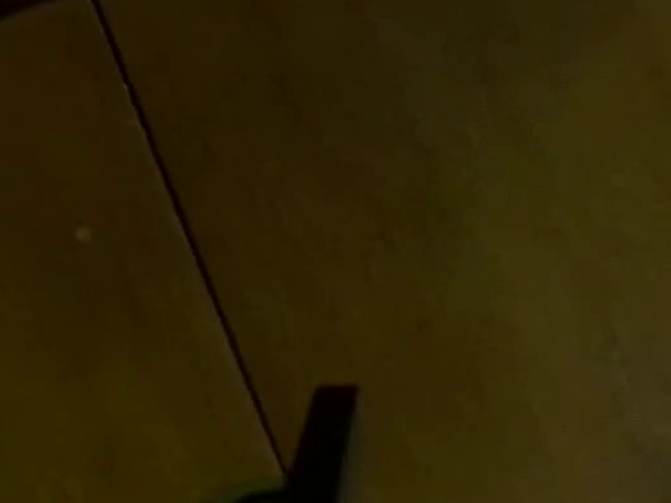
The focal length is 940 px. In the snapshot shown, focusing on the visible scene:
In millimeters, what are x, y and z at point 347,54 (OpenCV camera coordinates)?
(5, -77, 378)

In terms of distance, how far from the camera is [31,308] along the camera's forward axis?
358 millimetres

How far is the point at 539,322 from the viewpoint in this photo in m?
0.359

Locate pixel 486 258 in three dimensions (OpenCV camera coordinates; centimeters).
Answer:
(5.9, 0.3, 36.3)

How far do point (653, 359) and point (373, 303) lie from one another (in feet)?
0.367

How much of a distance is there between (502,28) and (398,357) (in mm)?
139

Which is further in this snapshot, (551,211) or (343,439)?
(551,211)

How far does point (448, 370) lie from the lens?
1.164ft

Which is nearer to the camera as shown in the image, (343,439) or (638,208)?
(343,439)

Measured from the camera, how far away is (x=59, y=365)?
35.4 cm

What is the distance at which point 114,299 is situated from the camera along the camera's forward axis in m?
0.359

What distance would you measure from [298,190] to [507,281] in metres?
0.088

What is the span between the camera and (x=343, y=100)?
1.230ft

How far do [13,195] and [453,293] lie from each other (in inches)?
6.62

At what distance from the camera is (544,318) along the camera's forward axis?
1.178ft

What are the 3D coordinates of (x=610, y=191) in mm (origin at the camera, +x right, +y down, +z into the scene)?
(110, -24, 369)

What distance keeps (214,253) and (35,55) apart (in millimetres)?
102

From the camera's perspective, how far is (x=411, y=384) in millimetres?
354

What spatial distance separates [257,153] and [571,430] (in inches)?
6.34

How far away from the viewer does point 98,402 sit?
13.85 inches

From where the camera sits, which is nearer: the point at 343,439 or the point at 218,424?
the point at 343,439
